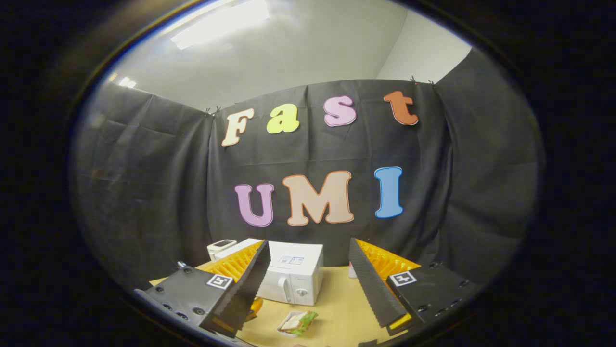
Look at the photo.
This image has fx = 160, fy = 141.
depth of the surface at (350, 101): 0.840 m
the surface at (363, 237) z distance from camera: 0.756 m
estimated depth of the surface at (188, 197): 0.832 m
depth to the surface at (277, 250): 0.613 m
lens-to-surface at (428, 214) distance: 0.692 m
